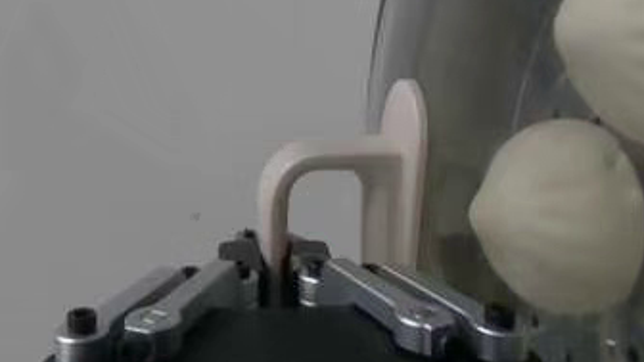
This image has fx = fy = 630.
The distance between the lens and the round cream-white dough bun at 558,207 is 23.2 cm.
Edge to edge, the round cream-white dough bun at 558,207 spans 6.1 cm.
